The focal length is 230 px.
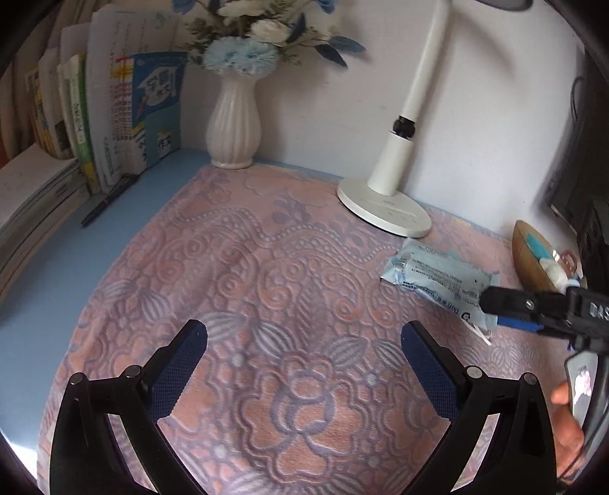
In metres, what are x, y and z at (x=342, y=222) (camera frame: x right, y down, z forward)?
(0.050, -0.039, 0.284)

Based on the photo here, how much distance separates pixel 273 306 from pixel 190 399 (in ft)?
0.318

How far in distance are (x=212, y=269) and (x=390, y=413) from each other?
0.609 ft

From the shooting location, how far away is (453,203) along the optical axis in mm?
420

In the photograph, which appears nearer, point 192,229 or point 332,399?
point 332,399

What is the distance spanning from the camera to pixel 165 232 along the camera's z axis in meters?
0.209

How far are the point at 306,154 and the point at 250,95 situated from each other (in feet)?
0.504

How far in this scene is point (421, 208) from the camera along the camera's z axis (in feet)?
1.154

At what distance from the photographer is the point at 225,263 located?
0.200 metres

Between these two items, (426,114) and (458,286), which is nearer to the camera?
(458,286)

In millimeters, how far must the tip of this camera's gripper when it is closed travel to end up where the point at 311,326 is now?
52

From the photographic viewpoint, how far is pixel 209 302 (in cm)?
17.0

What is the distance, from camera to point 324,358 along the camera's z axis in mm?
160

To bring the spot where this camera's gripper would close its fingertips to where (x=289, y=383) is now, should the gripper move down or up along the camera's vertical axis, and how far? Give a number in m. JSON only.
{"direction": "down", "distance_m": 0.052}

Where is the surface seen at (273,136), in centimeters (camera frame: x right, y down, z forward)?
(-5.2, -21.5, 38.6)

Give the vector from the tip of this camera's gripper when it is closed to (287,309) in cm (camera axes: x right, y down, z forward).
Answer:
(-1.2, 0.9, 5.2)

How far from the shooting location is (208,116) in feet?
1.190

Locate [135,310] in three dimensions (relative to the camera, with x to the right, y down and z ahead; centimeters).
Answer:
(-13.1, 4.4, 14.6)

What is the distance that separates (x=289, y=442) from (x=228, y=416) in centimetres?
4.1

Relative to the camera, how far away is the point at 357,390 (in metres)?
0.145

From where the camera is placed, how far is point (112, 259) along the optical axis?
6.99 inches

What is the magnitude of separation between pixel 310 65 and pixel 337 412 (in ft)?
1.457

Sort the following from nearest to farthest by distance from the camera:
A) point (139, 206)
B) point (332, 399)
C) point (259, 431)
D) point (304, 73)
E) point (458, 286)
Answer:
point (259, 431) → point (332, 399) → point (458, 286) → point (139, 206) → point (304, 73)

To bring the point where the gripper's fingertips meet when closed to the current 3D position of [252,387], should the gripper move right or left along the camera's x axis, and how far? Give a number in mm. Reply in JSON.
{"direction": "left", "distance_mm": 32}

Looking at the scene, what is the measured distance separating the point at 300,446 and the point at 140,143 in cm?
43.2

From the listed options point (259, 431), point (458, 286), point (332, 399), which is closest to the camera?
point (259, 431)

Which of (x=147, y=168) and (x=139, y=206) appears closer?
(x=139, y=206)
